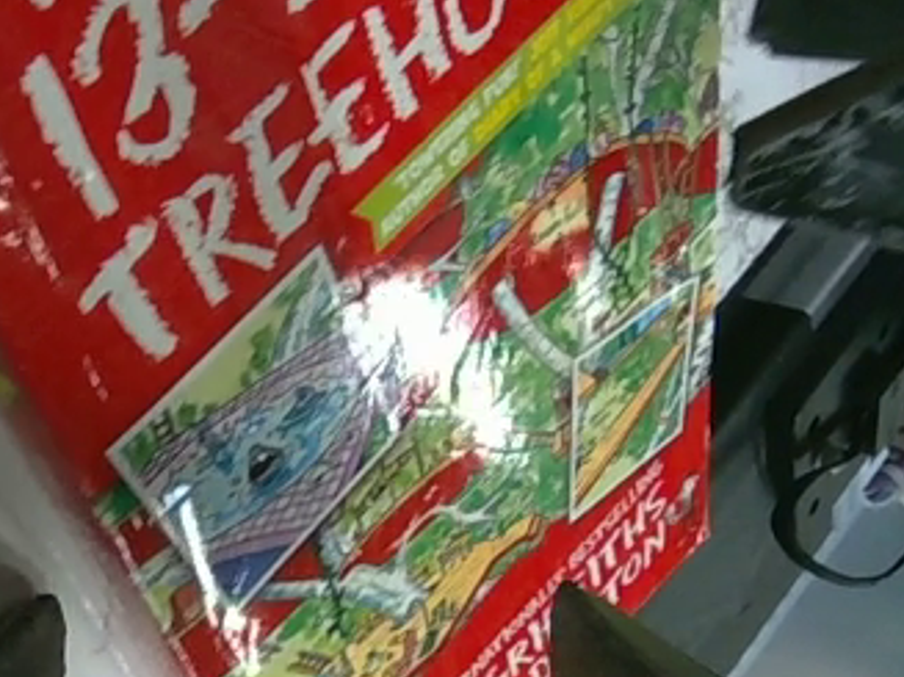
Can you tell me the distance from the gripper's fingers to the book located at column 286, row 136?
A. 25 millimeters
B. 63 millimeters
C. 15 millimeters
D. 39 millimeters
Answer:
B. 63 millimeters
